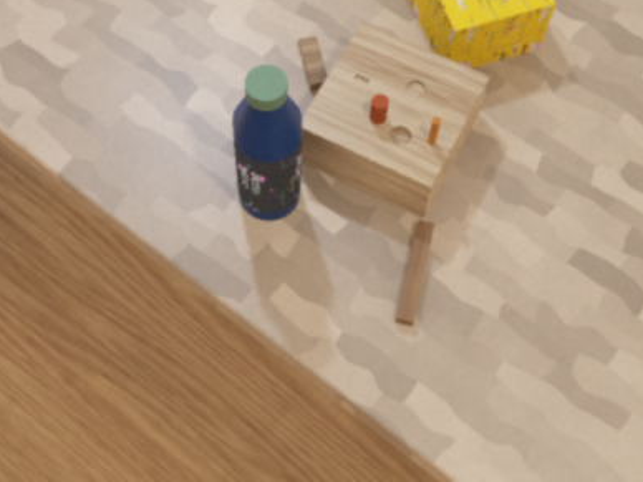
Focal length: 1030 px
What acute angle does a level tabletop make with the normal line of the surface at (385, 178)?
about 0 degrees
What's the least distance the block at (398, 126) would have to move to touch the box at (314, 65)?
about 0.9 centimetres
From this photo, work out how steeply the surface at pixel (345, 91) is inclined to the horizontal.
about 0 degrees
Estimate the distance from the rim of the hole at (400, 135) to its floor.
about 0.7 centimetres
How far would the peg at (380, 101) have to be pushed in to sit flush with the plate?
about 2.4 centimetres
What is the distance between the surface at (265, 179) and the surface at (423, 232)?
about 14.1 centimetres
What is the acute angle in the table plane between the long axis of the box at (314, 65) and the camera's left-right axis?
about 77 degrees
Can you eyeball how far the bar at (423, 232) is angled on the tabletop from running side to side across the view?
about 76 degrees
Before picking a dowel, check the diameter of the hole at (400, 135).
about 1.8 centimetres
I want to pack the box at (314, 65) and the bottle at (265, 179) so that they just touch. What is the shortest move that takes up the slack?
about 8.0 centimetres
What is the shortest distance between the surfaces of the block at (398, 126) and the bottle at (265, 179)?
about 1.3 centimetres
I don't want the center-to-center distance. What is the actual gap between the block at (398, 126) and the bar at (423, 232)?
about 0.6 centimetres
